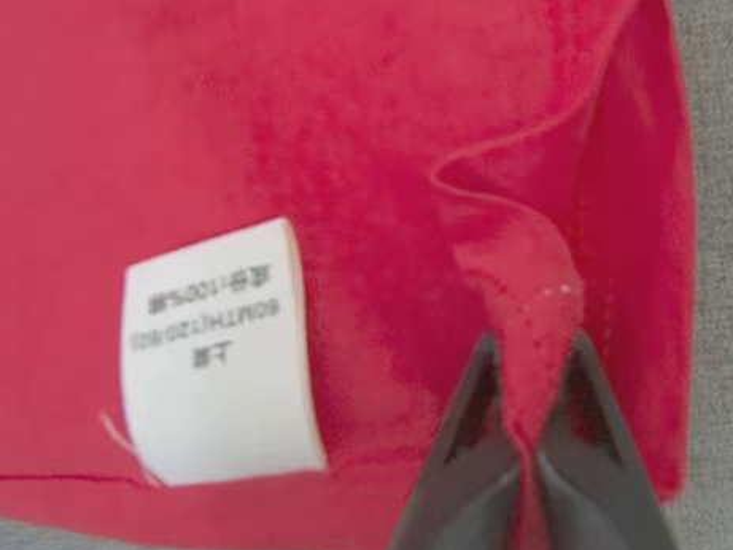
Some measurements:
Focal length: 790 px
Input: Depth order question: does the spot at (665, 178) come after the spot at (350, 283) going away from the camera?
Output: no
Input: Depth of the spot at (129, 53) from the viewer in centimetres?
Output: 17.4 centimetres
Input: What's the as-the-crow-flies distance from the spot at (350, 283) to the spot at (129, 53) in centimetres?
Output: 6.4 centimetres
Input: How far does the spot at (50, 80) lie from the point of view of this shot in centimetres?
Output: 18.1 centimetres
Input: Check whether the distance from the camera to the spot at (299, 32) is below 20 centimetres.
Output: yes
